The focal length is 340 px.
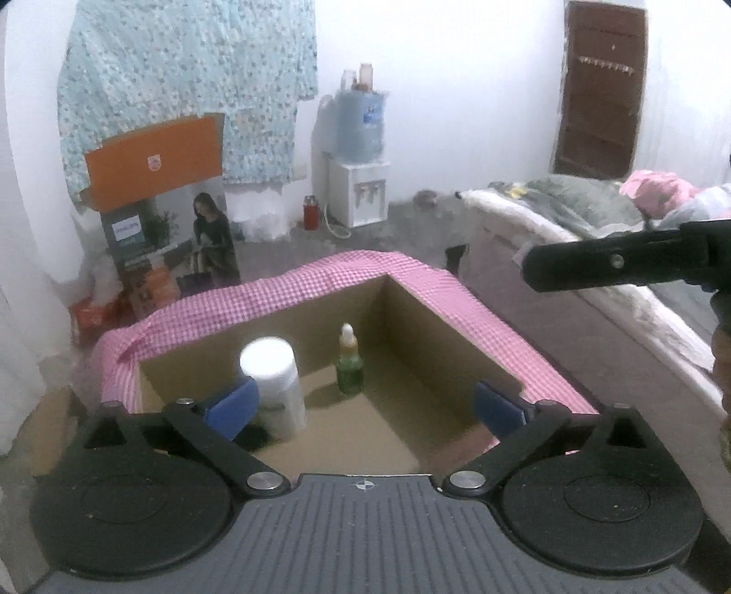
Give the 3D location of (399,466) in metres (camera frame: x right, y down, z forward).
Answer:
(0.029, 0.163, 0.322)

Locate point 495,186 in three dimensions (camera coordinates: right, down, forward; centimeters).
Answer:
(33.7, -31.9, 85.6)

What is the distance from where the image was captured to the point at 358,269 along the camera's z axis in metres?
0.599

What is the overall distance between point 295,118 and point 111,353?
1534mm

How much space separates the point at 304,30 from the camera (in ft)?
4.263

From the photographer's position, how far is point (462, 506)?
55 millimetres

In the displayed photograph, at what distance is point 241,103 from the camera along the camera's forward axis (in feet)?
4.527

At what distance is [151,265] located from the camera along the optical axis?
979 millimetres

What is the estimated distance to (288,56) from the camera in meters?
1.349

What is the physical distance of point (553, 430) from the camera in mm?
75

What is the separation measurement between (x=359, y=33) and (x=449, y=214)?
46.97 inches

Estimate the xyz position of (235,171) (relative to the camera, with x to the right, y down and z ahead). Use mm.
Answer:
(-676, -665, 1548)

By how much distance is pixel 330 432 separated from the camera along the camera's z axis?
0.357 m

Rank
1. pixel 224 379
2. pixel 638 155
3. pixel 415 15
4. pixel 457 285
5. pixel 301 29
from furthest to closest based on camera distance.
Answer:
1. pixel 638 155
2. pixel 415 15
3. pixel 301 29
4. pixel 457 285
5. pixel 224 379

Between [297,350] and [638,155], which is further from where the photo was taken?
[638,155]

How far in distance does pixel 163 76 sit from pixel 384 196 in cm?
130.7

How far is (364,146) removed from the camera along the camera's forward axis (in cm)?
160.7

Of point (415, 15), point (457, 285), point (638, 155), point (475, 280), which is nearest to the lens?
point (457, 285)

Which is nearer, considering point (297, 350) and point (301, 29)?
point (297, 350)

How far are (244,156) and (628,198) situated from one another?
65.89 inches

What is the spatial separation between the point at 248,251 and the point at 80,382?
0.986 m

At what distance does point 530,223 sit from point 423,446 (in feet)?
1.774

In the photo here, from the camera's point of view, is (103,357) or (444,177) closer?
(103,357)
